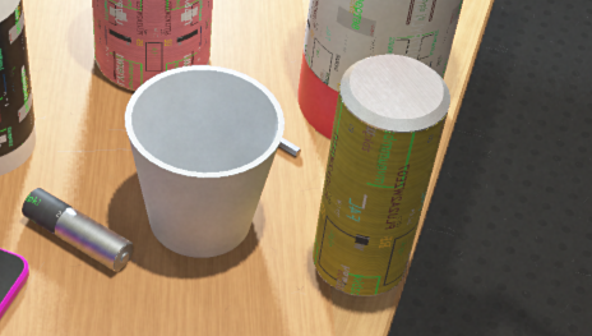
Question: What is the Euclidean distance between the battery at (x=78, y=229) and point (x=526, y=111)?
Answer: About 142.4 cm, straight-line.

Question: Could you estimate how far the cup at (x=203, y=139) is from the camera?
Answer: Close to 66.1 cm.

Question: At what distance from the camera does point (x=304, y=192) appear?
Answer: About 68.4 cm.

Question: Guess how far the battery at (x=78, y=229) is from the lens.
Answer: 62.7 cm, roughly.

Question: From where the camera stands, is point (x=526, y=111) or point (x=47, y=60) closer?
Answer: Point (x=47, y=60), it seems.

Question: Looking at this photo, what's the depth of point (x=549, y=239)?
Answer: Its depth is about 176.2 cm.

